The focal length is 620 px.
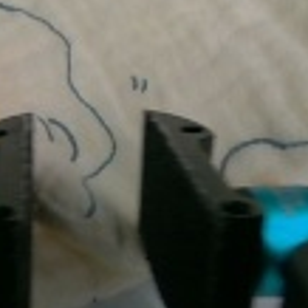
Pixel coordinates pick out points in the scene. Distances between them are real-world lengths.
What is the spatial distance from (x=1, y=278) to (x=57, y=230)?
0.133 ft

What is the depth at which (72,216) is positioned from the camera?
10.6 cm

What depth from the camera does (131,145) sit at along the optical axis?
125mm

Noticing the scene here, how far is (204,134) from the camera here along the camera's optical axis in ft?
0.31

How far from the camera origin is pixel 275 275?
3.04 inches

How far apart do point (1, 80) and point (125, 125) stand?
1.17 inches

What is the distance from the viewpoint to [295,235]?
0.08m

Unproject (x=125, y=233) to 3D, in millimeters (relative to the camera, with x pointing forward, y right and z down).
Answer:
(111, -6, 14)

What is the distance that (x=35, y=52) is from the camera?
136mm

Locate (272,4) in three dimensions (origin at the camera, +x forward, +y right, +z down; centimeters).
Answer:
(14.2, 2.5, -3.3)

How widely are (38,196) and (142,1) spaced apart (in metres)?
0.06

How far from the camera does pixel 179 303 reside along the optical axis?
8.4 cm

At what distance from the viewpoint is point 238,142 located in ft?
0.41

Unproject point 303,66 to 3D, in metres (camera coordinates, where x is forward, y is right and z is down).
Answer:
(0.134, 0.030, -0.018)

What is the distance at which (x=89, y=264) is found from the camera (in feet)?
0.37
